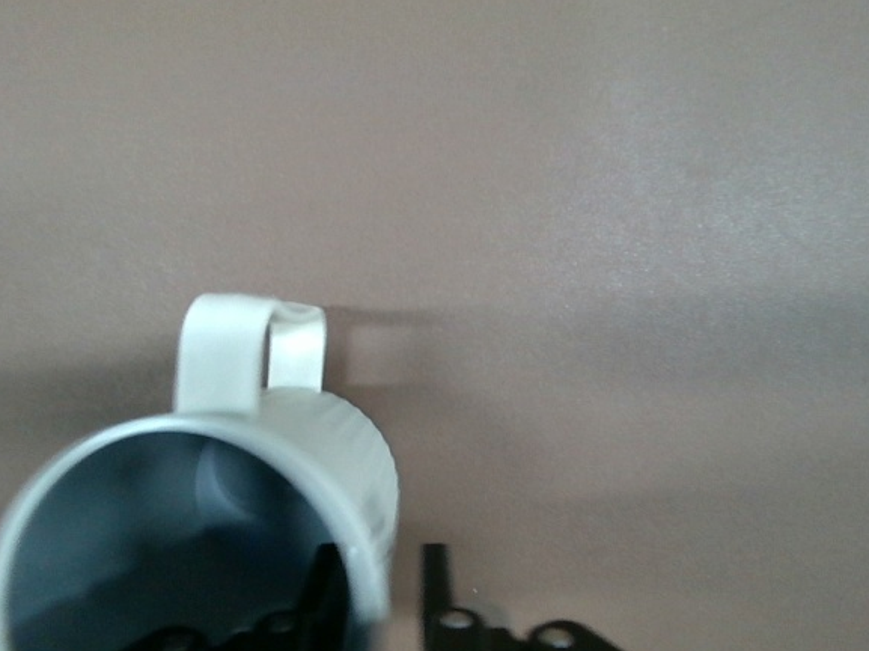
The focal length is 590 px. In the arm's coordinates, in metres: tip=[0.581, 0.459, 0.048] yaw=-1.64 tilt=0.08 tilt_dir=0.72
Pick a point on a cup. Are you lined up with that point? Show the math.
Cup: at (189, 516)
Spot straight below the gripper: (384, 573)
Gap right in the picture ~ -0.062 m
Gap up in the picture ~ 0.012 m
Picture right, in the arm's axes = (cos(yaw), sin(yaw)) = (cos(-1.64), sin(-1.64)) = (-0.069, -0.998)
Picture up, in the arm's axes = (-sin(yaw), cos(yaw)) = (0.998, -0.069)
Move = gap right * picture right + gap up * picture up = -0.062 * (-0.069, -0.998) + 0.012 * (0.998, -0.069) = (0.016, 0.061) m
Goal = tip + move = (0.581, 0.459) + (0.016, 0.061) = (0.597, 0.520) m
Length of the move = sqrt(0.016**2 + 0.061**2) = 0.063 m
Lined up (within 0.02 m)? 0.063 >= 0.02, so no
